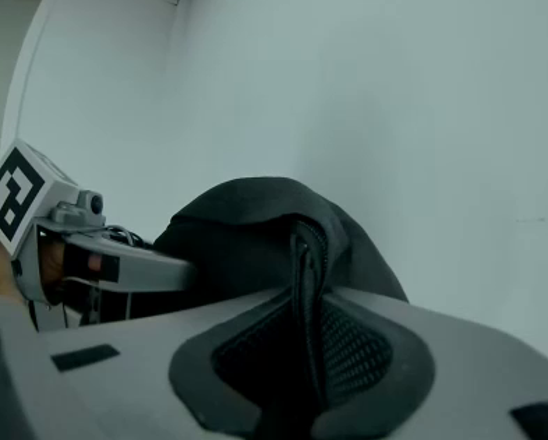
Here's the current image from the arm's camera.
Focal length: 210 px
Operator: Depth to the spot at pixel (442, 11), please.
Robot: Roughly 19.4cm from the viewpoint.
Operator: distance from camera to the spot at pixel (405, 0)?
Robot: It's about 23.5cm away.
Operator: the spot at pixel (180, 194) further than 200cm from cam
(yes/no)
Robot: No
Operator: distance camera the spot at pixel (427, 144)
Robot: Around 29.8cm.
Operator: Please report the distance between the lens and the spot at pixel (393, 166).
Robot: The spot at pixel (393, 166) sits about 35.7cm away.
